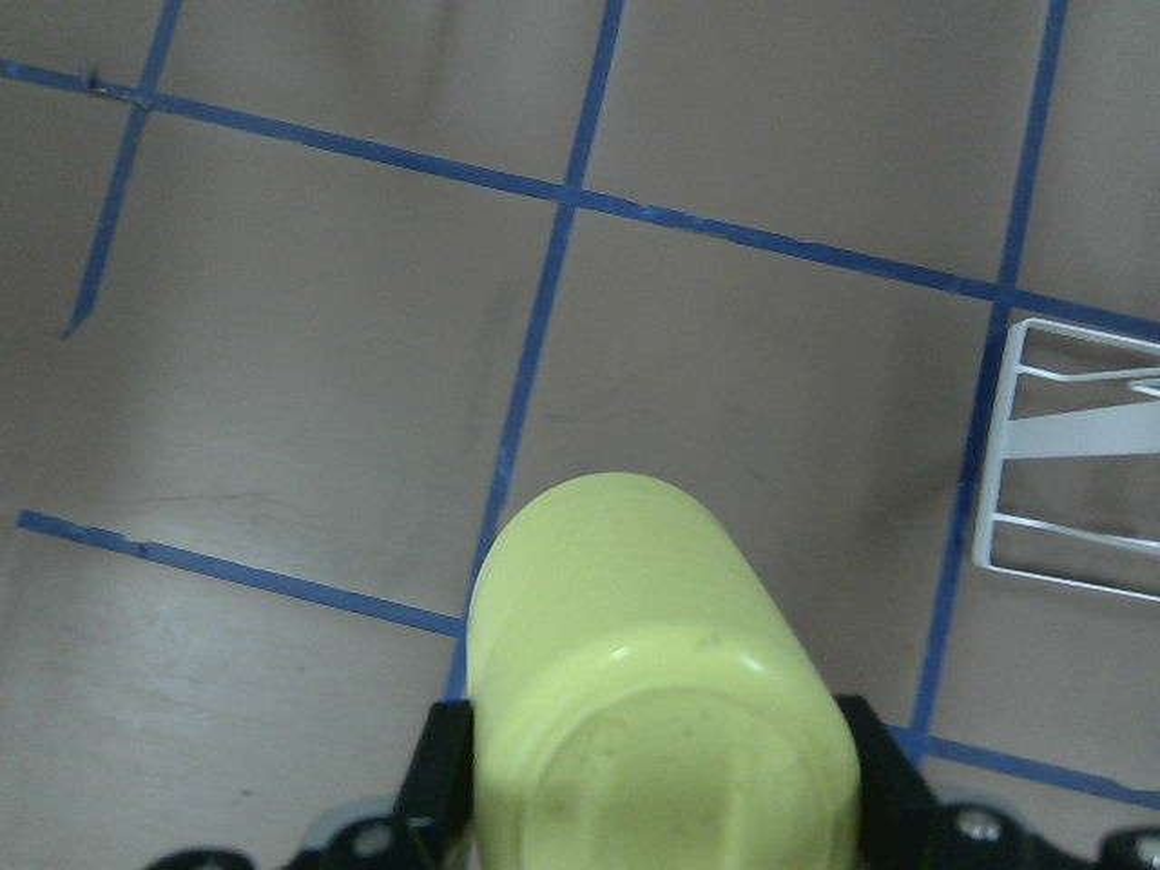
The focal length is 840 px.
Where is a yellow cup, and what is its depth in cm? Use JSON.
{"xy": [662, 729], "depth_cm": 12.1}
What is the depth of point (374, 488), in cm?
44.8
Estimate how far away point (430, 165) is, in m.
0.458
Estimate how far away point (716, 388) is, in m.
0.446
